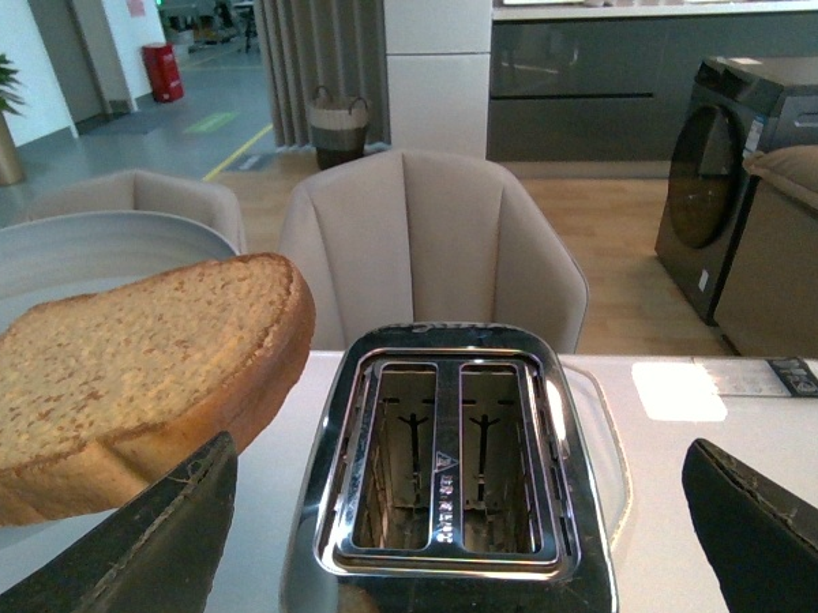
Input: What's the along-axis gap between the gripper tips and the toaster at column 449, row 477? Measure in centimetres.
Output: 13.2 centimetres
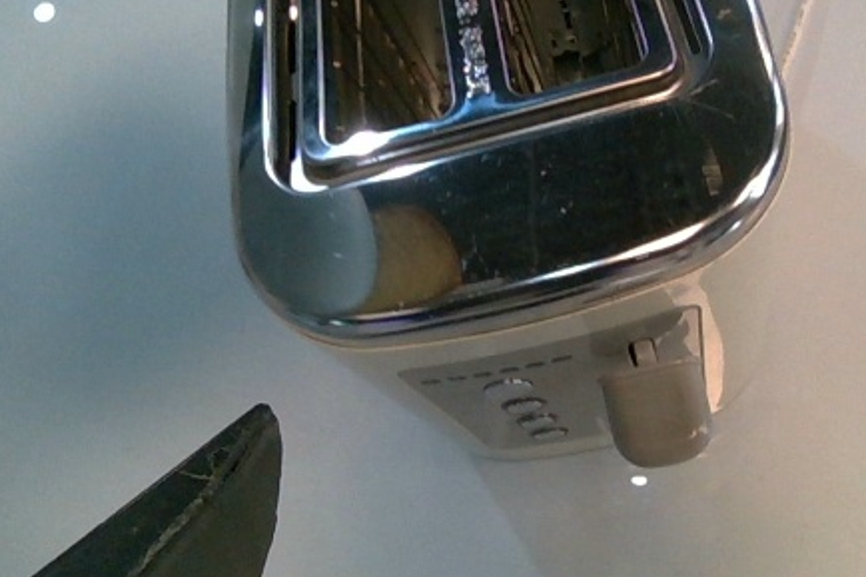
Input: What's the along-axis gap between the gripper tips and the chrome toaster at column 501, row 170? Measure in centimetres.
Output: 10.7 centimetres
